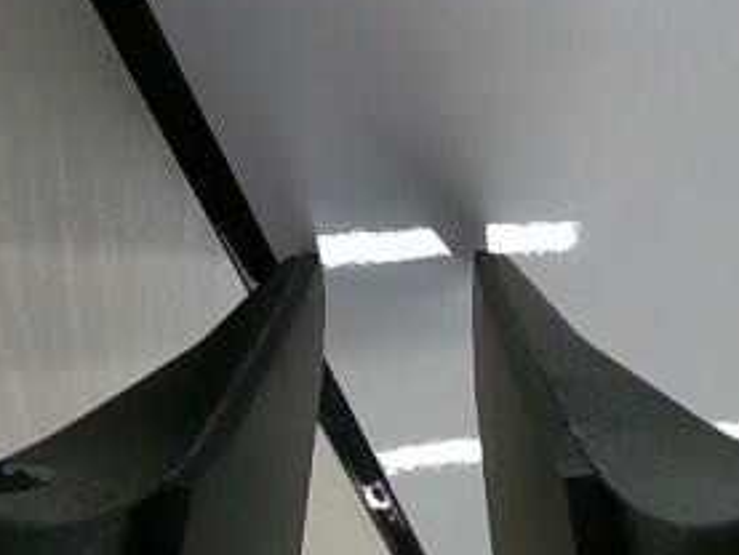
The range from the camera to point (550, 36) is 5 in.
By my estimate, point (198, 492) is 3 in from the camera.
The camera's distance to point (718, 356) comes out to 7 in.
The range from the camera to point (369, 38) is 5 in.
From where the picture was taken, point (593, 54) is about 5 in away.
The distance from point (198, 492) to point (630, 177) is 4 in.
